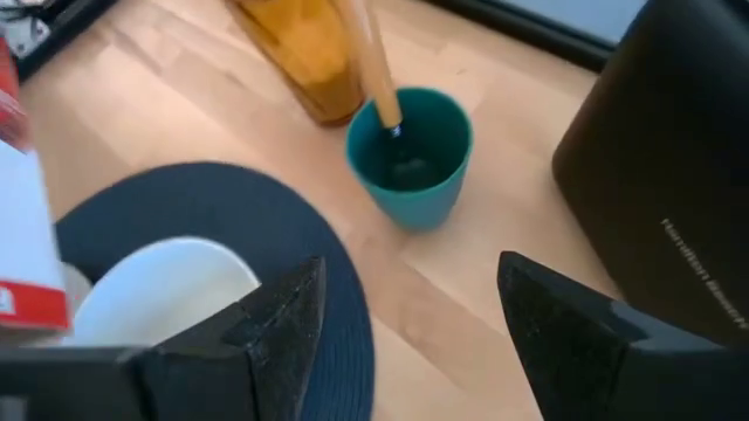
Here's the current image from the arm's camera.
### If the jaws kept going straight ahead, would they pass within 4 centimeters of the spoon at (371, 63)? True or false?
false

### Could you estimate how far the small plastic cup at (410, 154) is from the camera? Measure in centimeters.
29.2

### My fingers vs the small plastic cup at (410, 154): how far apart, left to right? Measure in centimeters.
1.8 right

